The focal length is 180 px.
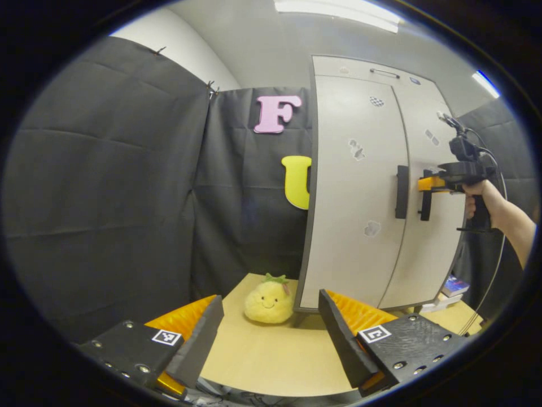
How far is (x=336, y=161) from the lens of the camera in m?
0.434

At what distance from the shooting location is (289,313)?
0.529 metres

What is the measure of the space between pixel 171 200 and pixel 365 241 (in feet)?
2.696

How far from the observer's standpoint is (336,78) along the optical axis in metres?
0.411

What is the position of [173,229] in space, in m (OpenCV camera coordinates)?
(-0.479, 0.143, 0.788)

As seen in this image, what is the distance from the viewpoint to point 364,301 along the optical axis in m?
0.435

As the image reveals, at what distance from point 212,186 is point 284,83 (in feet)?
7.674

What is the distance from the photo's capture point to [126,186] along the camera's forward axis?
1.741 ft

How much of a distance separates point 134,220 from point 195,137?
0.622m

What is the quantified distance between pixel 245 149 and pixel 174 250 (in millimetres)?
720

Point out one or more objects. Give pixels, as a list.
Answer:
- table [274,362]

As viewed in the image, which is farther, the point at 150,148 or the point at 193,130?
the point at 193,130

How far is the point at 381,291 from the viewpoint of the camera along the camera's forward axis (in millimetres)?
423

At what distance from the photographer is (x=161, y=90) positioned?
1.956ft

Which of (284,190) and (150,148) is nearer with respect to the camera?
(150,148)

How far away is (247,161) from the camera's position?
3.146 feet

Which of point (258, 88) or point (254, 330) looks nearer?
point (254, 330)

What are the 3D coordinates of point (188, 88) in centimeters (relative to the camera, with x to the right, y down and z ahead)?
(-48.5, -77.8, 77.8)
